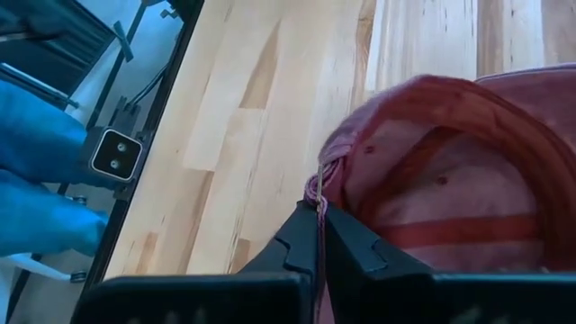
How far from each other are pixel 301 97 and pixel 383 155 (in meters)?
0.144

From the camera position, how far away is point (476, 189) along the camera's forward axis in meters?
0.167

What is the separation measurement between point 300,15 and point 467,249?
27.8cm

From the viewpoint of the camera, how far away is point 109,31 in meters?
1.958

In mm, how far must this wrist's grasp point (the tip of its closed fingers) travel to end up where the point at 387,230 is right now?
76

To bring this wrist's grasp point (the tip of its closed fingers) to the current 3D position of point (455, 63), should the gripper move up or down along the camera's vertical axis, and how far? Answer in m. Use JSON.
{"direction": "up", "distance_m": 0.101}

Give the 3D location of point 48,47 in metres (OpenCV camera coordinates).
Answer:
(-1.448, -0.680, 1.705)

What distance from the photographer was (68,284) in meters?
1.422

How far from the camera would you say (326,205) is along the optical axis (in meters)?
0.099

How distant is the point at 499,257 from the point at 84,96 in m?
2.360

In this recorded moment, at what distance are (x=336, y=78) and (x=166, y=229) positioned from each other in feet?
0.717

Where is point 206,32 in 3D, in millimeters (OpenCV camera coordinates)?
(-108, -162, 364)

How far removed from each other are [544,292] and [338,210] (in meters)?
0.062

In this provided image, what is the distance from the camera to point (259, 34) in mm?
331

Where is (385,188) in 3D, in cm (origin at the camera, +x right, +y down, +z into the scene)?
(5.3, 1.5, 16.7)

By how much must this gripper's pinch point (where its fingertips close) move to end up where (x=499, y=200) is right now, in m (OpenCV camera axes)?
(0.109, 0.003, 0.057)

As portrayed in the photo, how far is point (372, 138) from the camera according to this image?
14.9 cm

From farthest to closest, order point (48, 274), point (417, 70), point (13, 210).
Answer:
point (48, 274)
point (13, 210)
point (417, 70)

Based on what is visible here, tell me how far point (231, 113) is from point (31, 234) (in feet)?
2.519

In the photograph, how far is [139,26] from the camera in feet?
6.602

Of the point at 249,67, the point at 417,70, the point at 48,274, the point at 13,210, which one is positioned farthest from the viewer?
the point at 48,274

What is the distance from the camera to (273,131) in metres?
0.279

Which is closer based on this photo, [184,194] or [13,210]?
[184,194]

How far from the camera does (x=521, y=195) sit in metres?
0.166

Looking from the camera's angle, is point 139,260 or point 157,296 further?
point 139,260

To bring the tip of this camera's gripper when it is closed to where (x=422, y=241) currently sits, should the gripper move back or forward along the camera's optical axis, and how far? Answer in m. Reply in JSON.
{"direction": "forward", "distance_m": 0.060}

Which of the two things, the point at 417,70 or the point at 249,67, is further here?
the point at 249,67
